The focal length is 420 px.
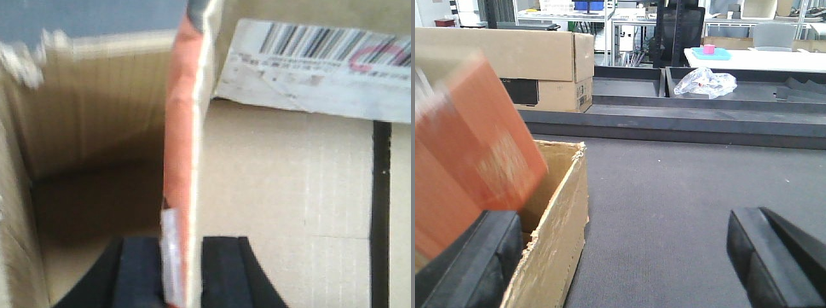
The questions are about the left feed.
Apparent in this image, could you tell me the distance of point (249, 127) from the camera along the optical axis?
0.701 feet

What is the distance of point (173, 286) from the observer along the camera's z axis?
0.276 feet

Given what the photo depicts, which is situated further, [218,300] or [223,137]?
[223,137]

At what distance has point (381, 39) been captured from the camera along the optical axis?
0.470 ft

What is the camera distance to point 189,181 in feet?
0.312

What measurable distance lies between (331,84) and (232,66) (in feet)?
0.137

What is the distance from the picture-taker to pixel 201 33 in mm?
101

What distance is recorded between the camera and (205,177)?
8.49 inches

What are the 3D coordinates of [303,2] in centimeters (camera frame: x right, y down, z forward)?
(2.9, -4.5, 12.6)

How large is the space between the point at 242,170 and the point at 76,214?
236 millimetres

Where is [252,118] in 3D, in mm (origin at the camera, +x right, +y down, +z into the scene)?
(24, -18, 212)

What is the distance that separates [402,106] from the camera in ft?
0.659

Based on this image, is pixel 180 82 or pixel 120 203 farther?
pixel 120 203

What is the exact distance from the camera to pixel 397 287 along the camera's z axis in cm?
25.1

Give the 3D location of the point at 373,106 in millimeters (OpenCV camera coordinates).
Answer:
(76, -22, 200)

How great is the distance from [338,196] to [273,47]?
117 mm

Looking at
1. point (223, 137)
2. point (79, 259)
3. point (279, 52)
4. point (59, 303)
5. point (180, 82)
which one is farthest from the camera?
point (79, 259)

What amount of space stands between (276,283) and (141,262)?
0.512 ft

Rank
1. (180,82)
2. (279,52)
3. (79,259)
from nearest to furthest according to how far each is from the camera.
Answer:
(180,82), (279,52), (79,259)

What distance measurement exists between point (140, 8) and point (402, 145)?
407 mm

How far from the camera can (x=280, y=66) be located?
0.162 metres
